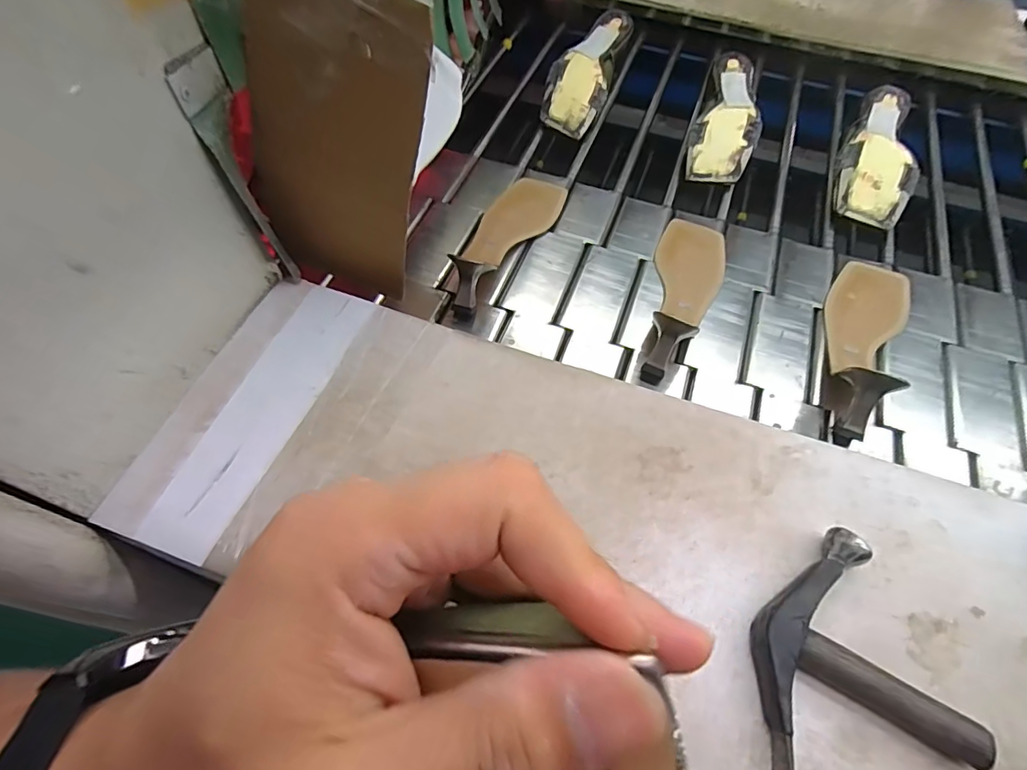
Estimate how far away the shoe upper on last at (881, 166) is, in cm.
64.3
